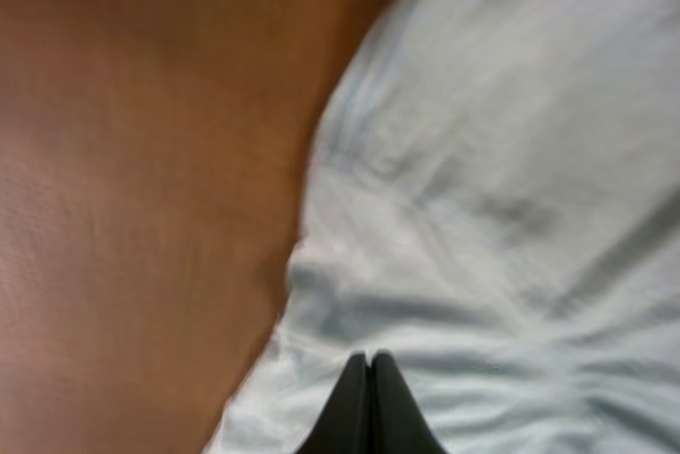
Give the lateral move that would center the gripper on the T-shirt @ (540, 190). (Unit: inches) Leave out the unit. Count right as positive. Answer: 2.8
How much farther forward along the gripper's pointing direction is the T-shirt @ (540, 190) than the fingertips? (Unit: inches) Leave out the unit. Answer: 3.7
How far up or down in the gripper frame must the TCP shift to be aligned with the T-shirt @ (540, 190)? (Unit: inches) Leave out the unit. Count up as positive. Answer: 0.4
